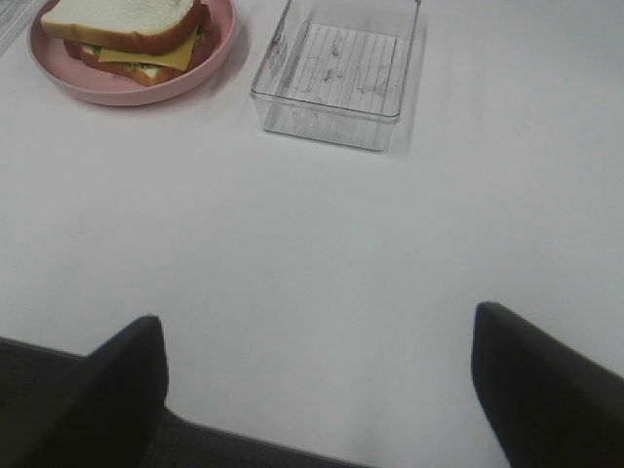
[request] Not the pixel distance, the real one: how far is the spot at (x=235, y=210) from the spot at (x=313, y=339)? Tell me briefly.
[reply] Estimated: 13.0 cm.
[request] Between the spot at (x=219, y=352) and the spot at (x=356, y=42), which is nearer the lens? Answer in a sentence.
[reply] The spot at (x=219, y=352) is closer.
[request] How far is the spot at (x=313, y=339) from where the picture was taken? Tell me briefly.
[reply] Roughly 35.1 cm.
